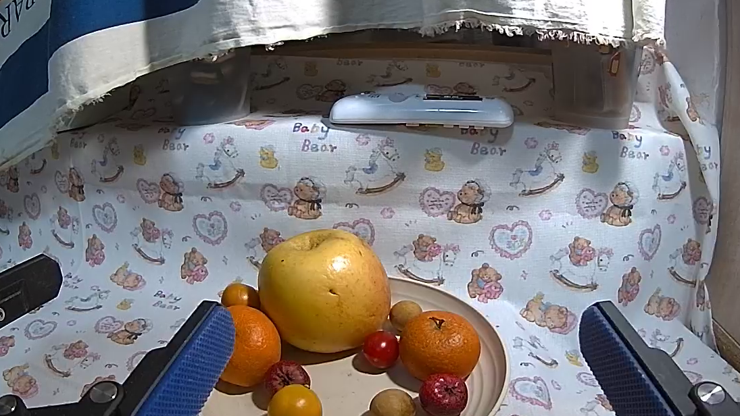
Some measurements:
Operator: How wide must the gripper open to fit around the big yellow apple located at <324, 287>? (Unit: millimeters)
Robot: 83 millimeters
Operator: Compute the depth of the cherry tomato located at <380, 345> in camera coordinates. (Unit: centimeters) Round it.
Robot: 24 centimeters
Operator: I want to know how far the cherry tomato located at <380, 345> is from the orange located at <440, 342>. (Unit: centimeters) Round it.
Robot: 4 centimeters
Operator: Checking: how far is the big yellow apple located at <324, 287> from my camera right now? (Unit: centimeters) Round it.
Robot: 24 centimeters
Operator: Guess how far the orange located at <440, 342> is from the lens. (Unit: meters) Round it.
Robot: 0.23 meters
